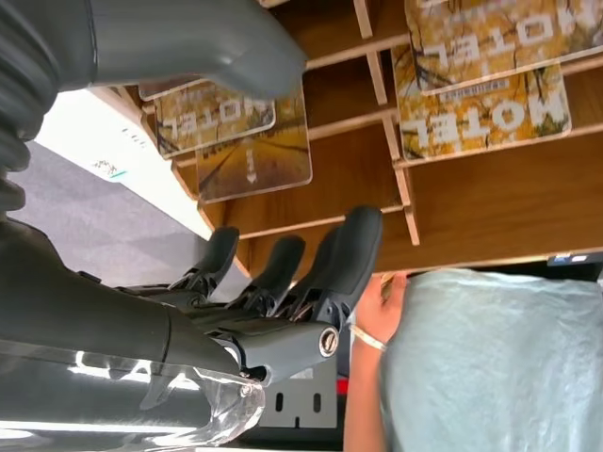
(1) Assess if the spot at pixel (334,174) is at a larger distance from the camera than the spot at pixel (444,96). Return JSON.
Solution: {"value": true}
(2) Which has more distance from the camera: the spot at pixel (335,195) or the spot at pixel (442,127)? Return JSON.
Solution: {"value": "spot at pixel (335,195)"}
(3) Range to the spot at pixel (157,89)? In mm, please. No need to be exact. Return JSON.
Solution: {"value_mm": 148}
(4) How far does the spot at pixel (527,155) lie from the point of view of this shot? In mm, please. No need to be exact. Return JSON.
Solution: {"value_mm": 210}
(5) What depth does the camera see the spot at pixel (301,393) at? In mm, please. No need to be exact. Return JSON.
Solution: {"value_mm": 1058}
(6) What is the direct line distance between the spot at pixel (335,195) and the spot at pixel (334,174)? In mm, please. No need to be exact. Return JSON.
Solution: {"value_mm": 12}
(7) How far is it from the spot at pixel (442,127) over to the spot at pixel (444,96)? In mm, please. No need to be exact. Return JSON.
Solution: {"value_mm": 12}
